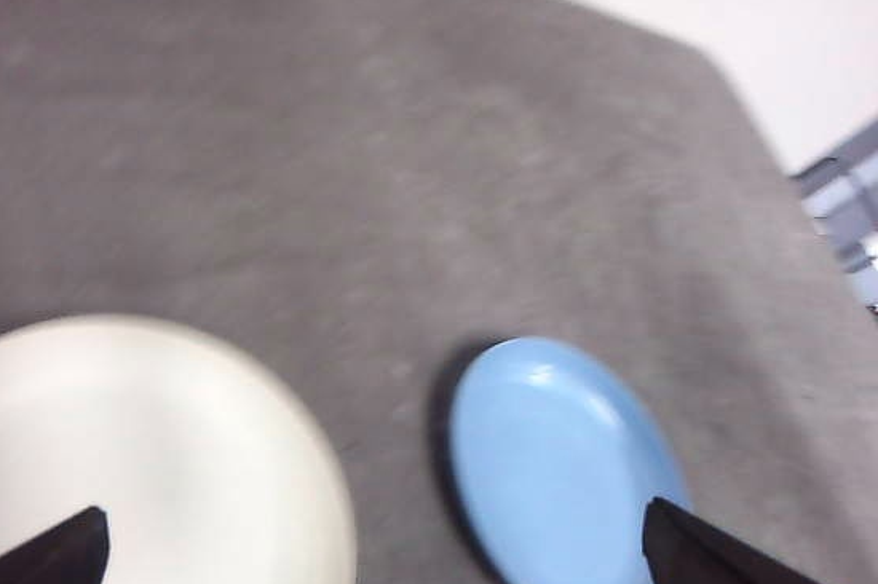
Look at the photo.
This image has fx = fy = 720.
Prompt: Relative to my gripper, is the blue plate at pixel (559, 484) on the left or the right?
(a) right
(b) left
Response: (a) right

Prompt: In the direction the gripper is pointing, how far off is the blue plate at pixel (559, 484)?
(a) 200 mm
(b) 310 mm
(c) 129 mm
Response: (b) 310 mm

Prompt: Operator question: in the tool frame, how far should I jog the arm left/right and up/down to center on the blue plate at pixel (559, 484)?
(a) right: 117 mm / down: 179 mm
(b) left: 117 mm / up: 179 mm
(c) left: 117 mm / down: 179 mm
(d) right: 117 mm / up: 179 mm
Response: (a) right: 117 mm / down: 179 mm

